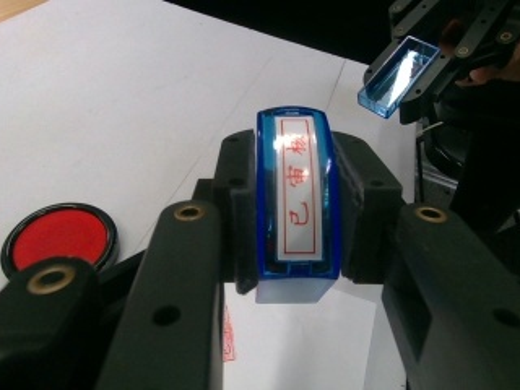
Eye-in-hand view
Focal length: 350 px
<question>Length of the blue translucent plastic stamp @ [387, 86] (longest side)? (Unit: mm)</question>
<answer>52</answer>
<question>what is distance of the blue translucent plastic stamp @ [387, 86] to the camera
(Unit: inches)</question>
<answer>8.3</answer>
